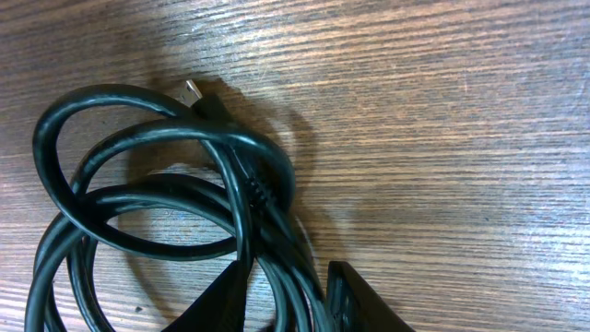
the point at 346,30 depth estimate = 8 cm
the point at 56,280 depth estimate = 16 cm
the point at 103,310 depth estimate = 16 cm
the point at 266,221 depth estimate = 10 cm
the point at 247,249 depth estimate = 10 cm
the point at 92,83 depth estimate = 11 cm
